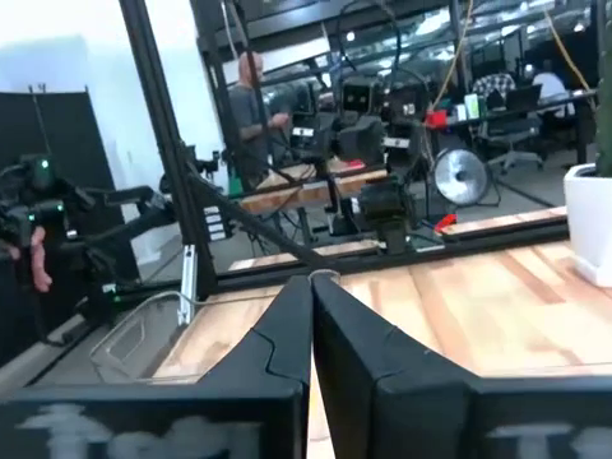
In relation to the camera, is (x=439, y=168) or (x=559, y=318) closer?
(x=559, y=318)

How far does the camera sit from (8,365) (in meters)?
2.386

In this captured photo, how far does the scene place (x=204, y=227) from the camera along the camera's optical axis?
0.783m

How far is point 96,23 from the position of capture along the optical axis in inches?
130.48

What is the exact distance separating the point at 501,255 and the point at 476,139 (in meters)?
4.152

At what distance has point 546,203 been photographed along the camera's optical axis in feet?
11.494

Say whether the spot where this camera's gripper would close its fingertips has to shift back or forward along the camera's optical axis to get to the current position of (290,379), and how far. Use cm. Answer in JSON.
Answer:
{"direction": "back", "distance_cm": 5.2}

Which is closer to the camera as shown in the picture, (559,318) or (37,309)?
(559,318)

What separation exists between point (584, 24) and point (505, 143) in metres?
1.273

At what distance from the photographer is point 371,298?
652 millimetres

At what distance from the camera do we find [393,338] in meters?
0.073

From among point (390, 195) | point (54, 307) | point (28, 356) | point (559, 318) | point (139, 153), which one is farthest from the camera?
point (139, 153)

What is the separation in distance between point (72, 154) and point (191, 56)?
1542 mm

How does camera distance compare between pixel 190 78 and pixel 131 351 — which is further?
pixel 190 78

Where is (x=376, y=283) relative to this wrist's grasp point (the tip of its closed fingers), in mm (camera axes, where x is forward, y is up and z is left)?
(591, -72, -113)

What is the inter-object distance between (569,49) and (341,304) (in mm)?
5203

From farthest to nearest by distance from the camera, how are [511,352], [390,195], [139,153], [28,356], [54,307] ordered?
[139,153], [54,307], [28,356], [390,195], [511,352]

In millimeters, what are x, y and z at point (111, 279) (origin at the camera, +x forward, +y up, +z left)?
(843, -106, 408)

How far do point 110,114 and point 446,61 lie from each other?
3.293 meters

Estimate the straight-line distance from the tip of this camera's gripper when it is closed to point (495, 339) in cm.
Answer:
44.7

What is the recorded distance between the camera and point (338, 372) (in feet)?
0.260

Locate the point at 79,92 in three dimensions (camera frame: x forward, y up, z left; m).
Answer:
(3.124, 1.074, 1.775)

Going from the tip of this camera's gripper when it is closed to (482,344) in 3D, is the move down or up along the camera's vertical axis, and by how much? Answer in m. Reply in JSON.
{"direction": "down", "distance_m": 0.112}

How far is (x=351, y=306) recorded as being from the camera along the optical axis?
86 millimetres

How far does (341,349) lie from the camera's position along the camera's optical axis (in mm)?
76

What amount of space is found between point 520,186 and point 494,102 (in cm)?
93.5

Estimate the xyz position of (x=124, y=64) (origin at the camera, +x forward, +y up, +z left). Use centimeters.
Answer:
(355.6, 146.0, 160.8)
